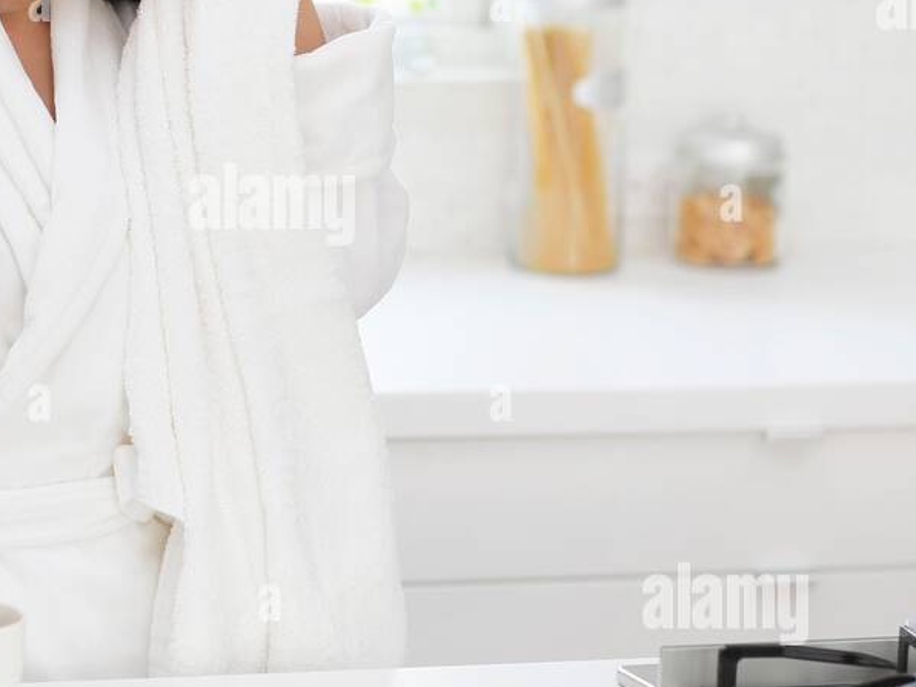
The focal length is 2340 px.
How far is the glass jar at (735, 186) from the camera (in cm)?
288.3
